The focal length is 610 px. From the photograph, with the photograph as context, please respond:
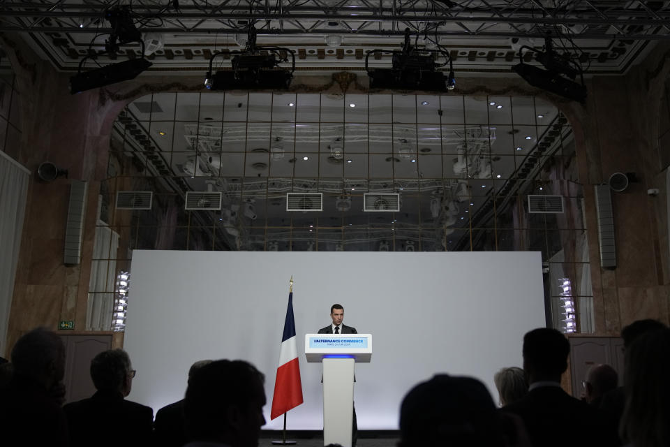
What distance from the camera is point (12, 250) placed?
918 cm

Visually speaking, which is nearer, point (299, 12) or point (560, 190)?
point (299, 12)

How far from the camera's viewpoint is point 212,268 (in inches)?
376

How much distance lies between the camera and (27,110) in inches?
384

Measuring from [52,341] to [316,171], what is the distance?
27.9 feet

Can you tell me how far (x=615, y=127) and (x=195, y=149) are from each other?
7.06 m

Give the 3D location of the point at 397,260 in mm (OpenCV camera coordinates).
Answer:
(980, 586, 9539)

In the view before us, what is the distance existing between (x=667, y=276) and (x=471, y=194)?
317 centimetres

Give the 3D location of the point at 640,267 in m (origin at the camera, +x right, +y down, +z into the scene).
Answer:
(4.75, 0.68, 9.46)

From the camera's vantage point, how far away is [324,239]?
997 centimetres

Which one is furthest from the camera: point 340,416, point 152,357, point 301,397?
point 152,357

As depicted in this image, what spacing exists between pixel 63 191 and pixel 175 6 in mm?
4135

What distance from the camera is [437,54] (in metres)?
9.81

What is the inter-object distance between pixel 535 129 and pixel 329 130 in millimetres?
3589

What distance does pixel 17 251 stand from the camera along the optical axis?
9.34 meters

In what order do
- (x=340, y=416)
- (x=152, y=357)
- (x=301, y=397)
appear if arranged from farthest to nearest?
(x=152, y=357) → (x=301, y=397) → (x=340, y=416)

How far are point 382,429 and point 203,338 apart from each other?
2.99 m

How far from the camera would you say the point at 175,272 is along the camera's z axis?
9.57m

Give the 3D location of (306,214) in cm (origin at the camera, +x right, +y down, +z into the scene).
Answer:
(-47, -16, 1012)

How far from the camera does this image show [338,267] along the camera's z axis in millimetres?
9508

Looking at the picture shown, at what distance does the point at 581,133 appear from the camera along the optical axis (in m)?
10.2

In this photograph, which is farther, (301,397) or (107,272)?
(107,272)
